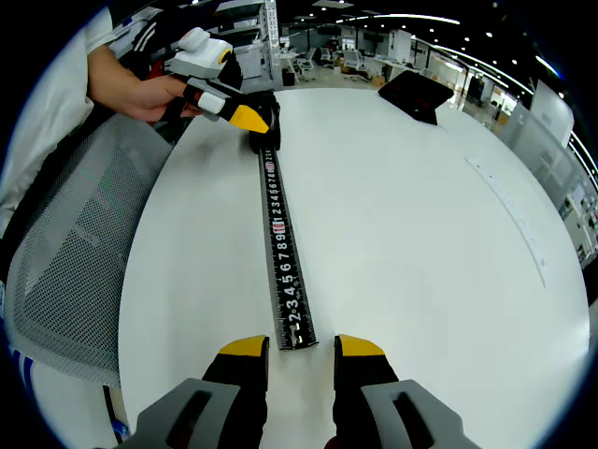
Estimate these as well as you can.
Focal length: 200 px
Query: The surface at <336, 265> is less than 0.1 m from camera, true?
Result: No
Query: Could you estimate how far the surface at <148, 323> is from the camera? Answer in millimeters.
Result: Approx. 134 mm
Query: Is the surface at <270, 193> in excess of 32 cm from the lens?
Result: No
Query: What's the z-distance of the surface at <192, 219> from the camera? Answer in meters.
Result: Approx. 0.202 m
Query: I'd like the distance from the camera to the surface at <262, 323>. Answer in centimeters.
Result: Approx. 14.1 cm
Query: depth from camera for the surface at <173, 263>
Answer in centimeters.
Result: Approx. 17.1 cm
